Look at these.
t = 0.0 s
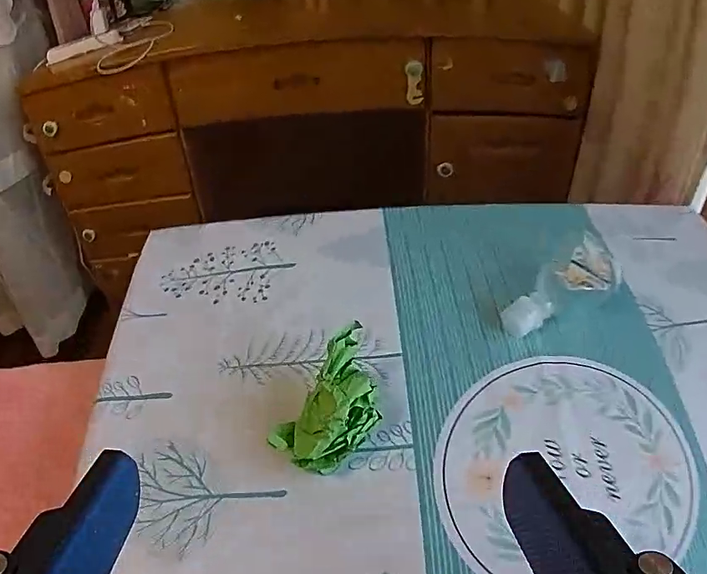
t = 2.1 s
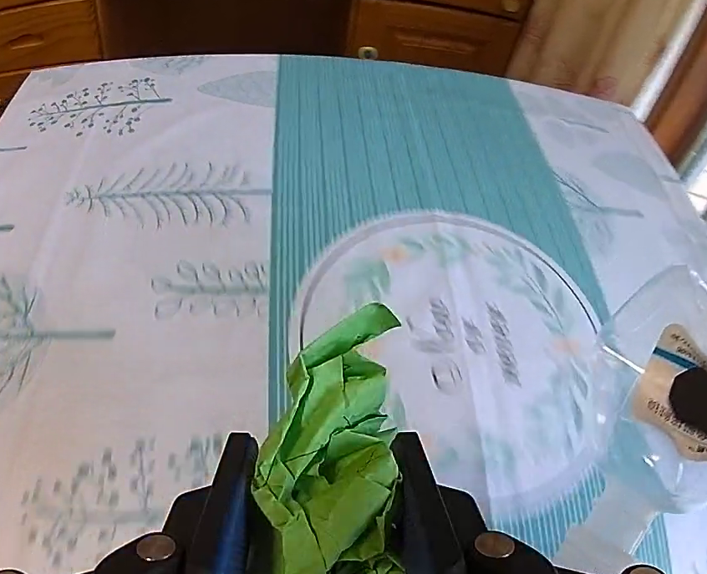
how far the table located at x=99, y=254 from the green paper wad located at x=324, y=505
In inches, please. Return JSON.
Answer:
{"value_in": 10.4}
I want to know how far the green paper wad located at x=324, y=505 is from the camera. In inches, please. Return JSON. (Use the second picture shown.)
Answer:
{"value_in": 3.7}
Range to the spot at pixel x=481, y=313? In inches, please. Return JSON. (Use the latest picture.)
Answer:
{"value_in": 12.3}
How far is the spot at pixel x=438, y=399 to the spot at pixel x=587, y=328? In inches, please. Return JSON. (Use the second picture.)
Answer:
{"value_in": 4.9}
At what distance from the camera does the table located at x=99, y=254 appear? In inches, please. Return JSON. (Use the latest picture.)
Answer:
{"value_in": 11.8}
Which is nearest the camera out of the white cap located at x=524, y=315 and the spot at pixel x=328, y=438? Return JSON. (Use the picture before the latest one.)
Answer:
{"value": "spot at pixel x=328, y=438"}
